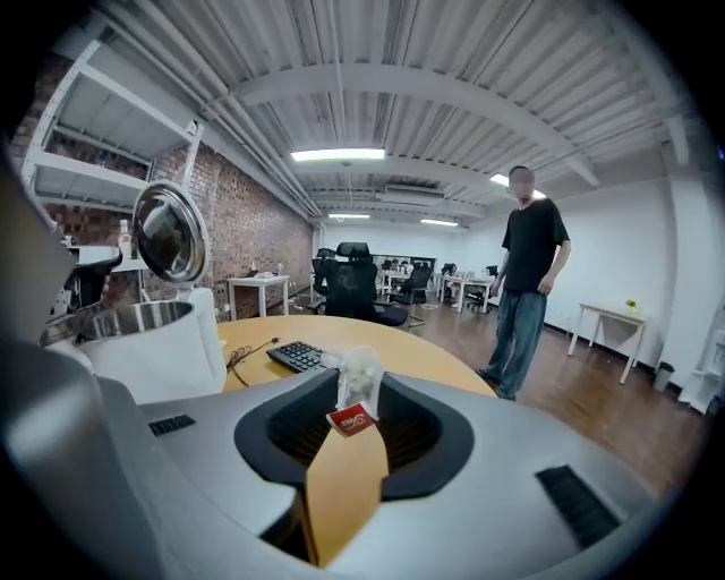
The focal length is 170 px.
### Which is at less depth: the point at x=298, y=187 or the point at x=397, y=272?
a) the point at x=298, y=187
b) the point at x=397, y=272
a

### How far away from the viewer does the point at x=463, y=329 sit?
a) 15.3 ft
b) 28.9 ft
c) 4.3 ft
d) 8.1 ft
d

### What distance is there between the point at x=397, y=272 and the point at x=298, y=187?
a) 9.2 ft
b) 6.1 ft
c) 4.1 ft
a

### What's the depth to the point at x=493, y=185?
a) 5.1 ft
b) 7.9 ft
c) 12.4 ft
b

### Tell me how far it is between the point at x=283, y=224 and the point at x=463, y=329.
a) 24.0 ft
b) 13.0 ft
b

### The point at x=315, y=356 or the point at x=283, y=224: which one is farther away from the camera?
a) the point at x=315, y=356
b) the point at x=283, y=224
b

